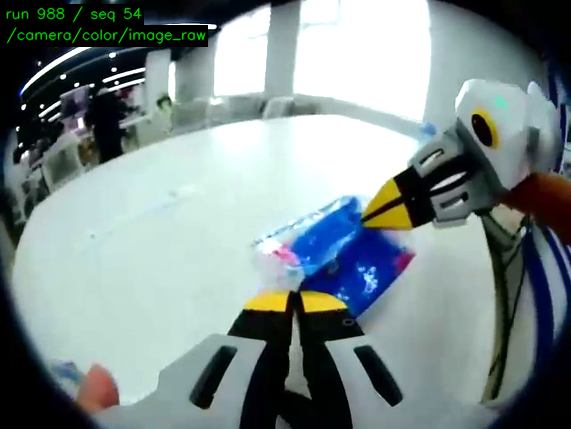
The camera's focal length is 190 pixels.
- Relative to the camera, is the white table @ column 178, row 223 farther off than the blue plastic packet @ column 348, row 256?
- yes
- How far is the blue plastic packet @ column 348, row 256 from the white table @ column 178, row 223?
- The distance is about 25.0cm.
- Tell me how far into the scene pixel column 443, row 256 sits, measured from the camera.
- 23.6cm from the camera.
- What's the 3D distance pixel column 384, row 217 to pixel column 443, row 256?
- roughly 20.2cm
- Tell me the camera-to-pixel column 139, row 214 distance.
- 26.2cm from the camera.
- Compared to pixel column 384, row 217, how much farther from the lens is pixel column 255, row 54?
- I'd say 228.0cm.
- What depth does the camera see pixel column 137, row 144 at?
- Maybe 193.4cm.
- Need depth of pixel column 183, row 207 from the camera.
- It's 29.2cm away.
